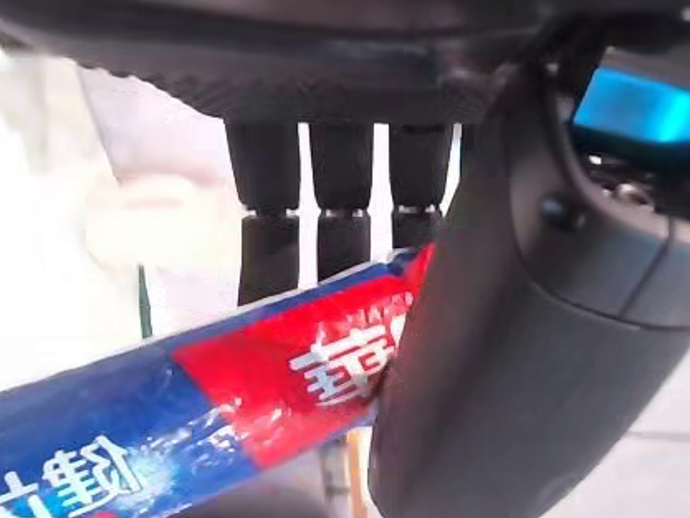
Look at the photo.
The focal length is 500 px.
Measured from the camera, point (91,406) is 3.6 in away.
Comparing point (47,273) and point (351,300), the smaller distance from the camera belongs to point (351,300).
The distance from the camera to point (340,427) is 4.1 in.
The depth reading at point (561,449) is 2.5 in.
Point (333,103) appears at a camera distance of 3.2 in.
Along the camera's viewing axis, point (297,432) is 4.0 in out.
